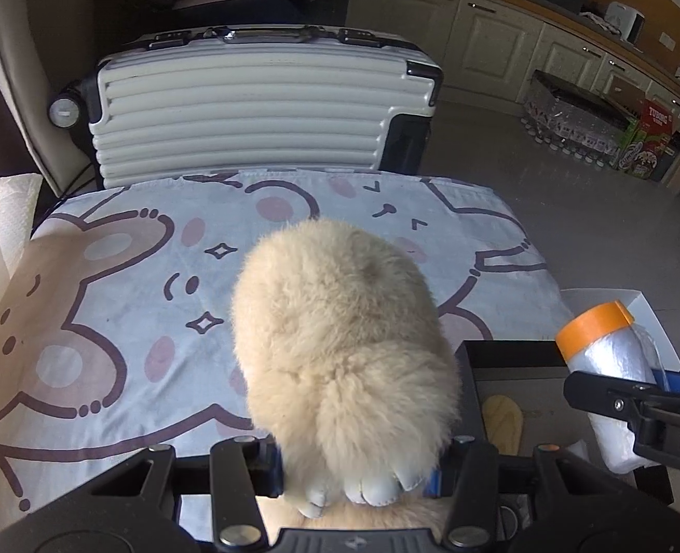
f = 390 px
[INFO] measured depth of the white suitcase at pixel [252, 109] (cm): 47
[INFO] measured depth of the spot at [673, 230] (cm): 108
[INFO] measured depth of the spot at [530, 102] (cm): 127
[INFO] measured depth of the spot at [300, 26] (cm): 49
